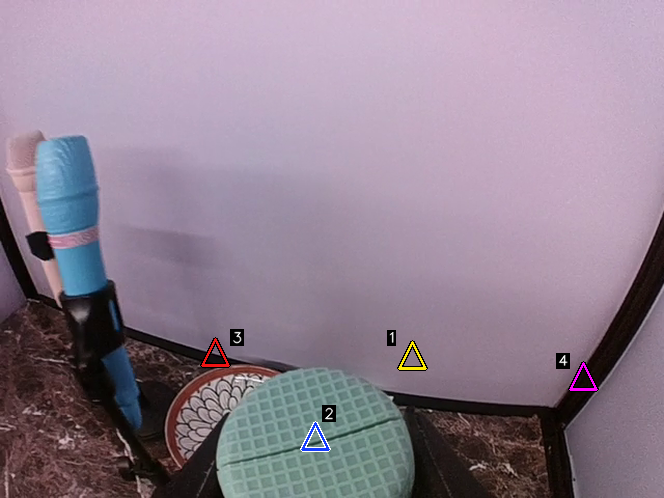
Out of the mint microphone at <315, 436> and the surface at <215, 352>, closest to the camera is the mint microphone at <315, 436>.
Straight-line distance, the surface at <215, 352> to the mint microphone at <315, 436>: 57 centimetres.
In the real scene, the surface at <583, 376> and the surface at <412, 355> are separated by 28 centimetres, point to point.
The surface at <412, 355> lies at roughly 48 centimetres from the camera.
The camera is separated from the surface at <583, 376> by 42 centimetres.
